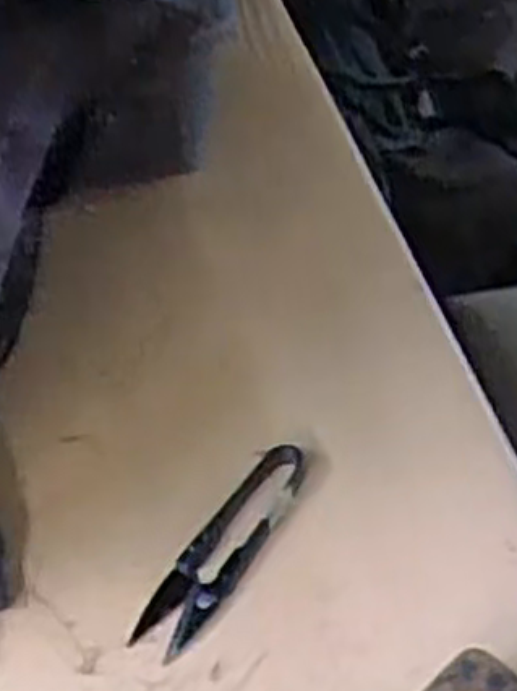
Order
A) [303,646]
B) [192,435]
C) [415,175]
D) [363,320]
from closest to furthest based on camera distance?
[303,646] < [192,435] < [363,320] < [415,175]

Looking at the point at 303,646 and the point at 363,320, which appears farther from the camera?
the point at 363,320

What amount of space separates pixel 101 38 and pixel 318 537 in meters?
0.19

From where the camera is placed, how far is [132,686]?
15.45 inches

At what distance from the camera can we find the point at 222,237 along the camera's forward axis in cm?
55.5

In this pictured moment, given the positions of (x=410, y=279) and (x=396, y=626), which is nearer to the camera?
(x=396, y=626)

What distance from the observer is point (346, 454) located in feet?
1.53

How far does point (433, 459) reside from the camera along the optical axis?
0.46 metres

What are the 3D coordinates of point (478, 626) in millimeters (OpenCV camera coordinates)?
(77, 99, 399)

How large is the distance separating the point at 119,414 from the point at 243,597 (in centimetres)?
11.2

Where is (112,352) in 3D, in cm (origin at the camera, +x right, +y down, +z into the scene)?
(-6.3, 0.4, 51.3)

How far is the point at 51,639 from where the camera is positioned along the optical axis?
0.41 m

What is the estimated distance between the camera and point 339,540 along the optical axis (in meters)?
0.43

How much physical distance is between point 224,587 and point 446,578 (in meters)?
0.08

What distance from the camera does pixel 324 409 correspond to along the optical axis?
0.49 m

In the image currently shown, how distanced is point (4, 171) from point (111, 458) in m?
0.14

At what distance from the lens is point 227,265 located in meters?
0.55

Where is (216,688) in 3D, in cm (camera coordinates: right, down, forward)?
(-1.4, 11.6, 38.9)

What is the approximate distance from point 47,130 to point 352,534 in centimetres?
18.1

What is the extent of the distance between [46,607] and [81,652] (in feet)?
0.08

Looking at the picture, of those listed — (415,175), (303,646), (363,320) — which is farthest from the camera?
(415,175)

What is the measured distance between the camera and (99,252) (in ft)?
1.78
